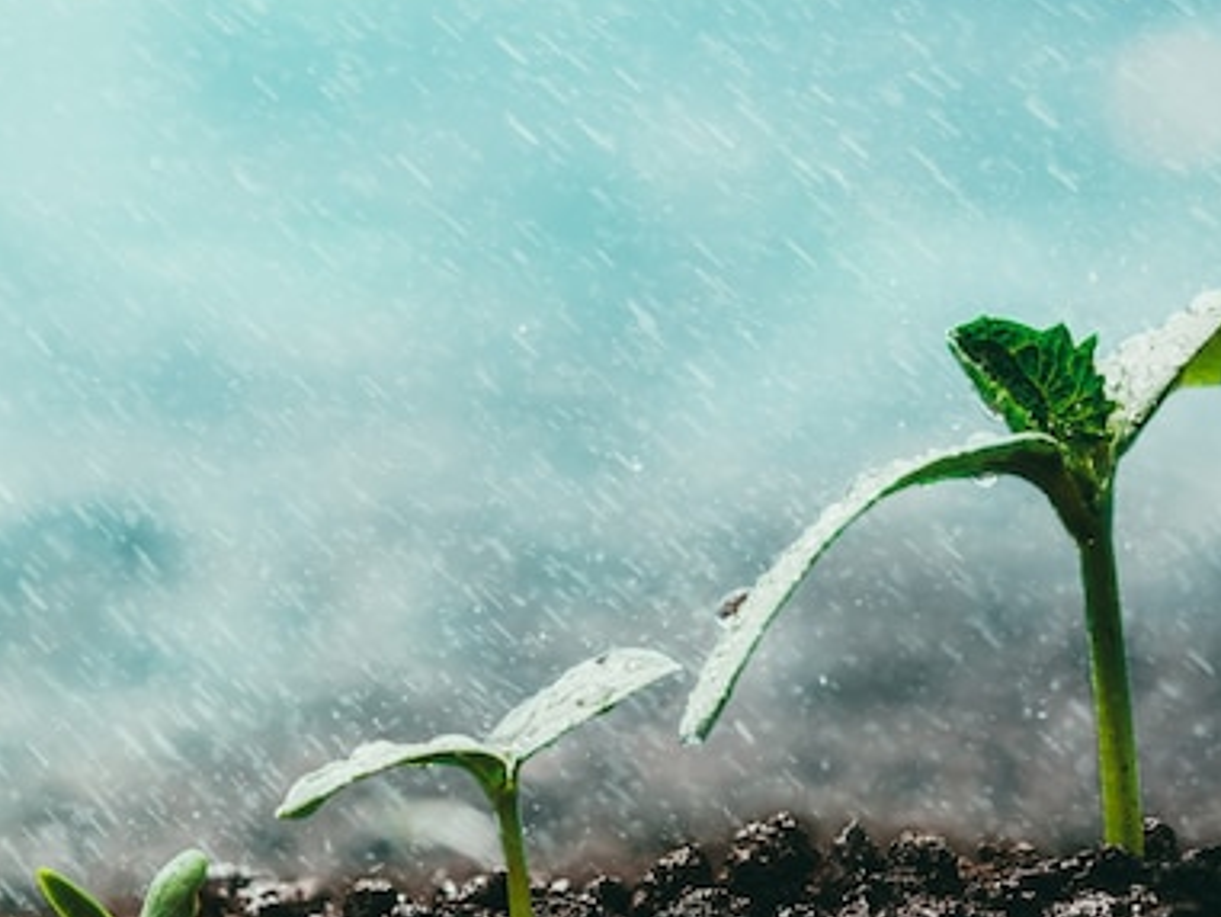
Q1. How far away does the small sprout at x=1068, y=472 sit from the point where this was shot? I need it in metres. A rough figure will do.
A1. about 0.26 metres

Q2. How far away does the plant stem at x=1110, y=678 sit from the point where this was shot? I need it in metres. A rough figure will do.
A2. about 0.26 metres

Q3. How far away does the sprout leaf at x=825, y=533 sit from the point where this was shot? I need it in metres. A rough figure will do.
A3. about 0.24 metres

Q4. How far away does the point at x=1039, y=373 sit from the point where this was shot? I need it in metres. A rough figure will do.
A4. about 0.27 metres

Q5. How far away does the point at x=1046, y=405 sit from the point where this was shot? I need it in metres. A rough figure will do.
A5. about 0.27 metres

